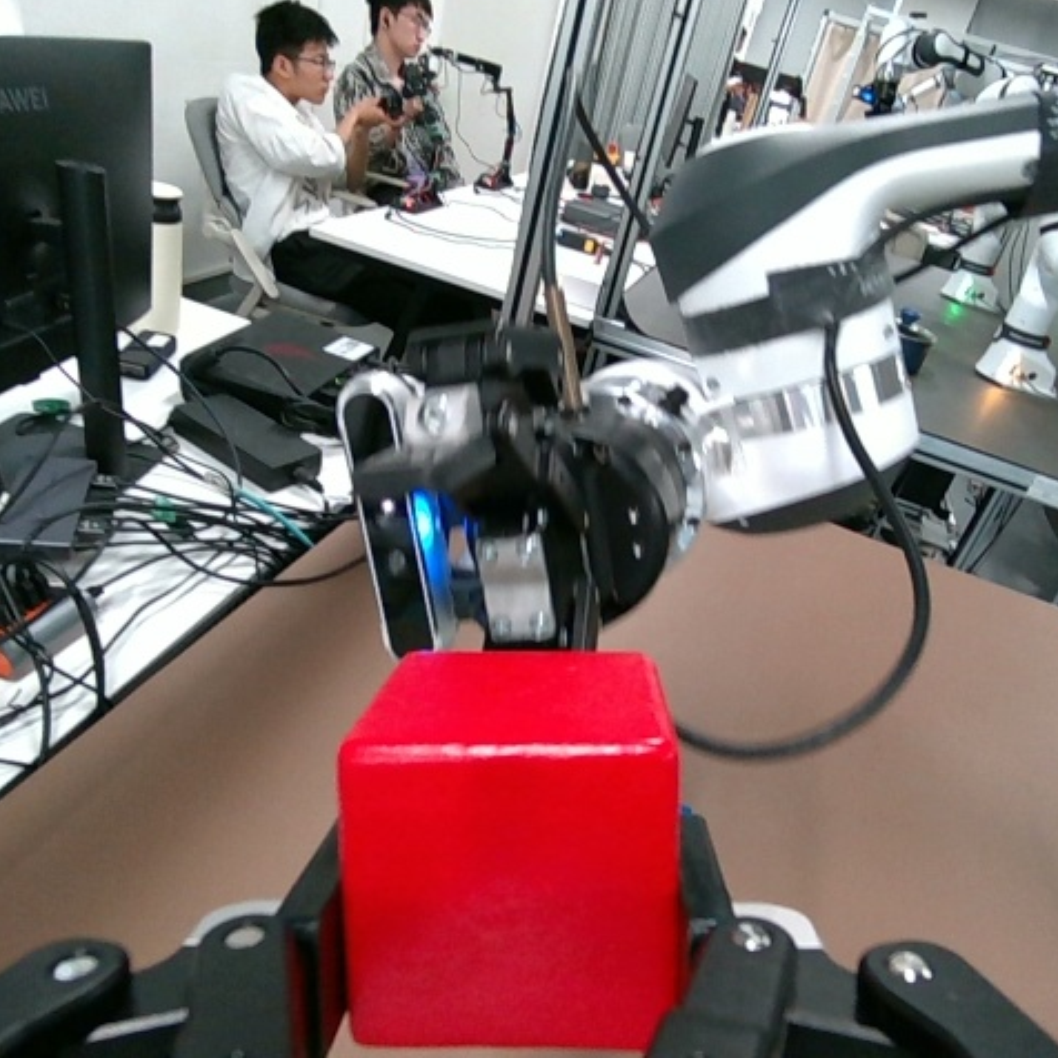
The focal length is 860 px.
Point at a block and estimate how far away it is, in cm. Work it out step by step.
Location: (512, 859)
Endpoints: (341, 851), (676, 851)
Apparent span = 676 - 341 = 335 px
Real span ≈ 4.8 cm
Depth = focal length · real span / apparent span = 860 · 4.8 / 335 = 12.3 cm
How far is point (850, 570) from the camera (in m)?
1.24
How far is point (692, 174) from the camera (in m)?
0.35
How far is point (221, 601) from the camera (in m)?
0.85
